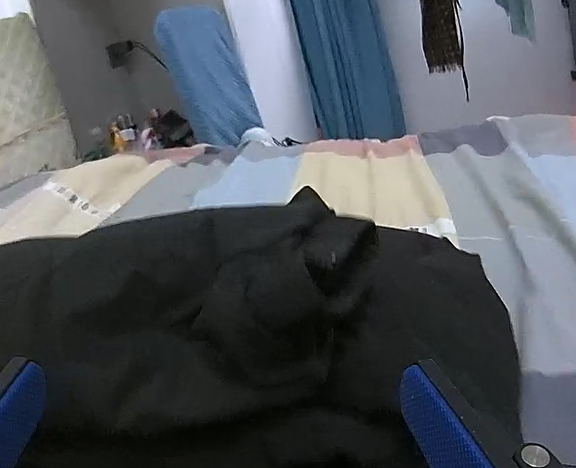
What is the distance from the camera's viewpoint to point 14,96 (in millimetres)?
902

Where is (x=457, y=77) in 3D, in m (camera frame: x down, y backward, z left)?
(-0.735, -1.874, -0.831)

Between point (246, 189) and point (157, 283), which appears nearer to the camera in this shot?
point (157, 283)

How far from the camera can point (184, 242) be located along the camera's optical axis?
0.226 meters

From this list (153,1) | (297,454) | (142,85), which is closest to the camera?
(297,454)

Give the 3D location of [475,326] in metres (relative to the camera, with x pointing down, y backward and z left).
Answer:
(0.052, -0.231, -0.110)

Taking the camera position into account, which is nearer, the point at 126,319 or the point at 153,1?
the point at 126,319

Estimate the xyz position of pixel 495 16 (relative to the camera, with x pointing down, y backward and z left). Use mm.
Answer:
(-987, -1669, -1002)

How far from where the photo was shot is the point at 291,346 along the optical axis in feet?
0.634

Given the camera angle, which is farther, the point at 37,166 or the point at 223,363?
the point at 37,166

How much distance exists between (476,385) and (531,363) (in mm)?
118

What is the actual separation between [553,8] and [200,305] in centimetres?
217.4

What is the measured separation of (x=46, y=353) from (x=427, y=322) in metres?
0.205

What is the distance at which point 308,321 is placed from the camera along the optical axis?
0.624 feet

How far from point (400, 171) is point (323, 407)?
493 mm

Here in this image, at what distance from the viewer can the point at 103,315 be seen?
0.210 metres

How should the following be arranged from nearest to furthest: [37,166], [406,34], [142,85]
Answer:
[37,166] → [142,85] → [406,34]

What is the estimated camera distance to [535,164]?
1.790ft

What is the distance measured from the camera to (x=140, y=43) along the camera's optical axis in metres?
1.312

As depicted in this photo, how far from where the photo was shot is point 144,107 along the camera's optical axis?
144.2 centimetres

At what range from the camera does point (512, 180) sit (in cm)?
51.9

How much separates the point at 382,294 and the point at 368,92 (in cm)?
184.9

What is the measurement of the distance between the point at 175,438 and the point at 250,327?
67 mm
